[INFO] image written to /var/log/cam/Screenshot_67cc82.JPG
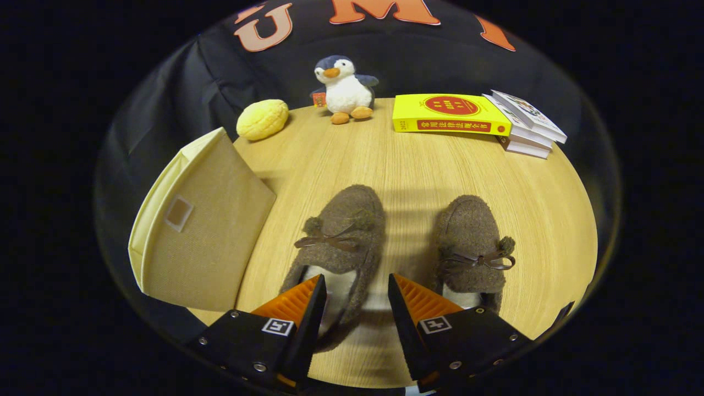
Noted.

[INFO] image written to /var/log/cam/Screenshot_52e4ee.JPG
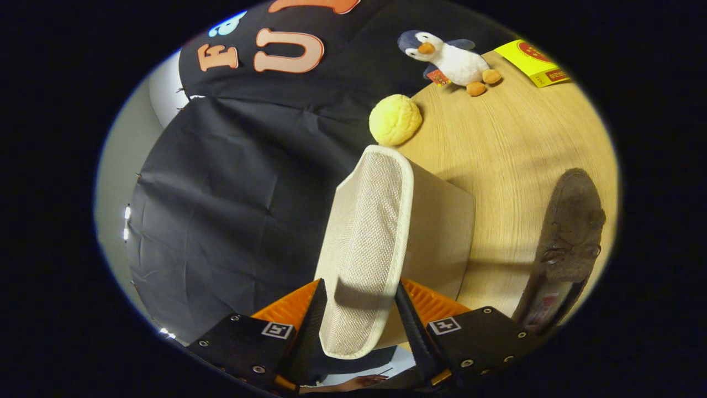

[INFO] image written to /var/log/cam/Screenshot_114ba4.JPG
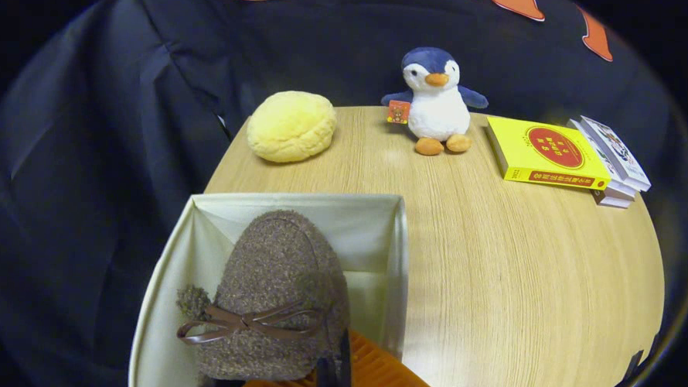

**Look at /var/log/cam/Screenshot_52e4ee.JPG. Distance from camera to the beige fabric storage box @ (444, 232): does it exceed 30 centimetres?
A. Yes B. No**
B

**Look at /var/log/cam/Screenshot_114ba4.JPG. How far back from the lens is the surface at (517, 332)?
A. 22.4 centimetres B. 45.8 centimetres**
A

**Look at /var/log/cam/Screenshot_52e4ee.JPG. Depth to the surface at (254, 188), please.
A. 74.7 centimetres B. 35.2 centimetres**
A

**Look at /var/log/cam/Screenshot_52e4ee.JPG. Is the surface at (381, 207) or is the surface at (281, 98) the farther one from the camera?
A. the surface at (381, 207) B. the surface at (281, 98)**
B

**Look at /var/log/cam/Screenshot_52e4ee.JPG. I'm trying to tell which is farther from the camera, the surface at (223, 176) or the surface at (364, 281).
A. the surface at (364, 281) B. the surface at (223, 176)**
B

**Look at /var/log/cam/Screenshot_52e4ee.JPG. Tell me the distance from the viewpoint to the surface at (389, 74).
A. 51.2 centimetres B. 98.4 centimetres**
A

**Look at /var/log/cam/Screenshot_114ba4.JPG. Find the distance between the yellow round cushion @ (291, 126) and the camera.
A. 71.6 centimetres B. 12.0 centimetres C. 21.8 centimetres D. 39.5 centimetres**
D

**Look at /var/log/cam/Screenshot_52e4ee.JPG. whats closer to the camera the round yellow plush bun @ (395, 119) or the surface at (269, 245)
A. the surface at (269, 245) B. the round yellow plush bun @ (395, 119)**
B

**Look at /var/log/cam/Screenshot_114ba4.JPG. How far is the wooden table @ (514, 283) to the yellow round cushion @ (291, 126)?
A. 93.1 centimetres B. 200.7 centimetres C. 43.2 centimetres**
C

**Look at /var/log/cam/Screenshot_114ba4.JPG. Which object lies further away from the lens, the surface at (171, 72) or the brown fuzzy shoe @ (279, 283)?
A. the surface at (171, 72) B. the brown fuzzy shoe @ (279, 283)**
A

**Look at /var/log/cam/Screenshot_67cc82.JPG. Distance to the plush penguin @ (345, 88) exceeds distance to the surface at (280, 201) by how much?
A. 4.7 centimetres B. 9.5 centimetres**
A

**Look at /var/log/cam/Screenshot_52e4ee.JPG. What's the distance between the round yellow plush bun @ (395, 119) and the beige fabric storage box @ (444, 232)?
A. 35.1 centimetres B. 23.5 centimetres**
A

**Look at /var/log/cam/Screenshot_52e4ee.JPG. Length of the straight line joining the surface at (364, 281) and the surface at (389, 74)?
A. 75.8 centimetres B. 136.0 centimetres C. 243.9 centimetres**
A

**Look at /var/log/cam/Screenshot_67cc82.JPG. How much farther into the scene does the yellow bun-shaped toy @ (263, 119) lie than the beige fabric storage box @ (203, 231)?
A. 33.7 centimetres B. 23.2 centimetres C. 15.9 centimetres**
B

